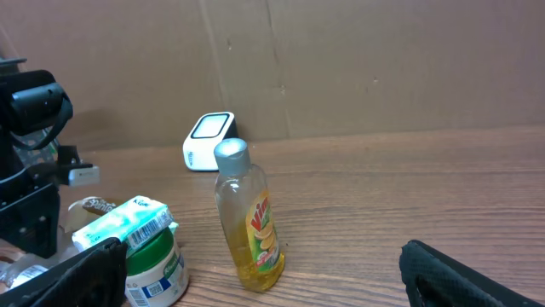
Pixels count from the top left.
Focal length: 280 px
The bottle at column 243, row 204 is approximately 5 centimeters in width.
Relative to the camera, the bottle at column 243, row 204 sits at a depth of 25 centimeters.
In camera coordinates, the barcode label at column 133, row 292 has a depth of 28 centimeters.
